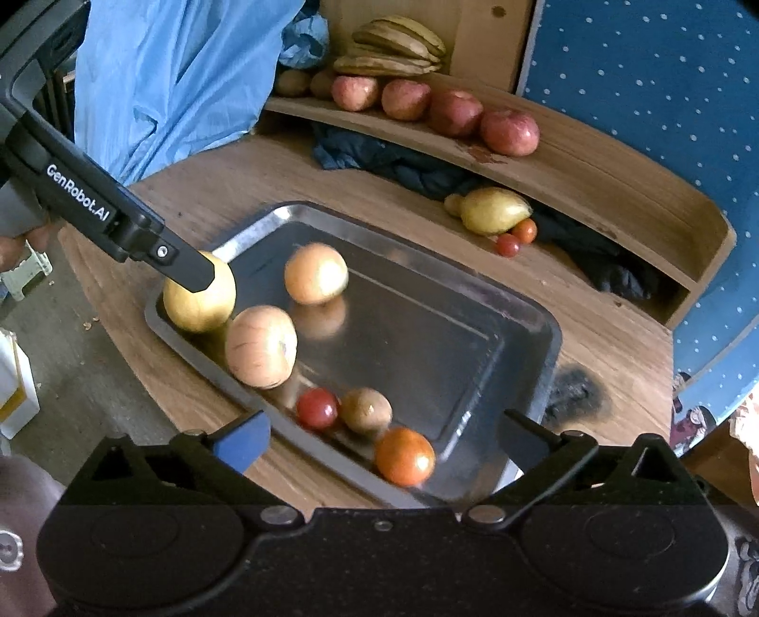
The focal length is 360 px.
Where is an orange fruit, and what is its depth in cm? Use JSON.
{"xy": [404, 457], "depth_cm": 17.4}
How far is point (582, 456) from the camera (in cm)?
7.2
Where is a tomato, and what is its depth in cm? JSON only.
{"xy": [317, 403], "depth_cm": 19.6}
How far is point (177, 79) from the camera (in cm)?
35.1
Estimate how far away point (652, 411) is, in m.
0.228
